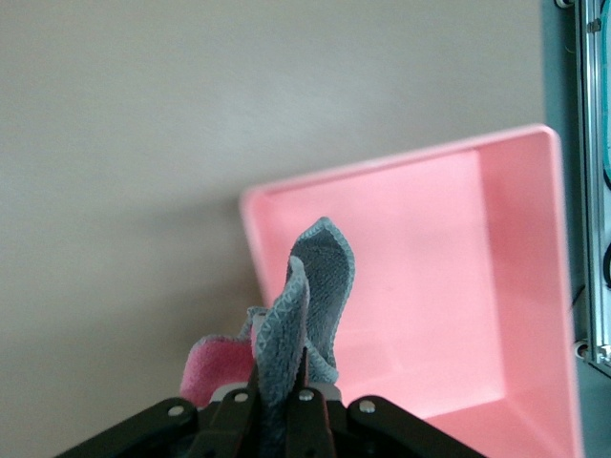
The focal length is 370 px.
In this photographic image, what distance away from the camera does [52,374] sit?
1.270ft

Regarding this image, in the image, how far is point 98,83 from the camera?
33.7cm

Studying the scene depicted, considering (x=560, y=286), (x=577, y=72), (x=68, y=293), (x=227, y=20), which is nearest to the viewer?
(x=560, y=286)

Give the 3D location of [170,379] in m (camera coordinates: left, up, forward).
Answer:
(0.149, -0.162, 0.399)

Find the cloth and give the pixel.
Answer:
(315, 286)

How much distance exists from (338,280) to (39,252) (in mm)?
318

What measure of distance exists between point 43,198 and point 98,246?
0.221ft

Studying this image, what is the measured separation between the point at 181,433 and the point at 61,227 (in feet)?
1.094

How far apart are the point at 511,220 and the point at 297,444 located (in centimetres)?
33.3

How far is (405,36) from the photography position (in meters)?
0.349

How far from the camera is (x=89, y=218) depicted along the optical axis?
36.0 cm

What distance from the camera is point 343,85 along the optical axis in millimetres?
353

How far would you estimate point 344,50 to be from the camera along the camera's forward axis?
0.347 meters

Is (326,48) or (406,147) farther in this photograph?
(406,147)

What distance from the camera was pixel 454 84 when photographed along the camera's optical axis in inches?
14.22

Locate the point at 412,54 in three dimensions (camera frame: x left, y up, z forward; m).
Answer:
(-0.101, 0.169, 0.353)

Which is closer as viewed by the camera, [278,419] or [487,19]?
[278,419]

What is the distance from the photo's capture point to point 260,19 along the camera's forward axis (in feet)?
1.104

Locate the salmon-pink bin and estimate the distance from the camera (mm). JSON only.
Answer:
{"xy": [458, 286], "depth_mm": 402}
